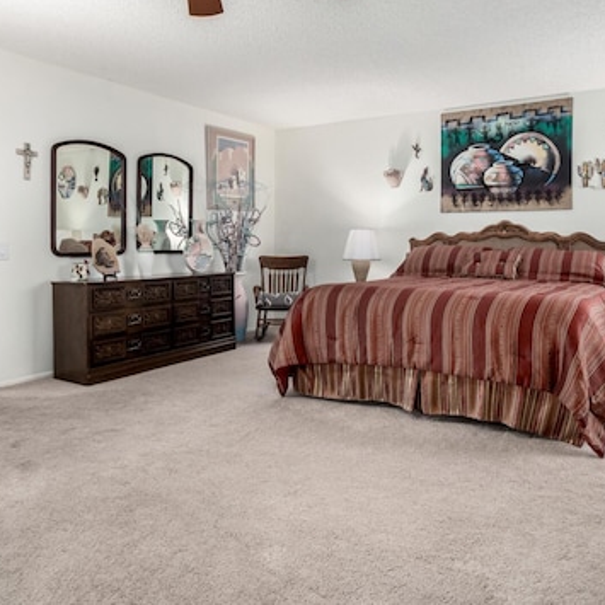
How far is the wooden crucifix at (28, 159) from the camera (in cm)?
416.4
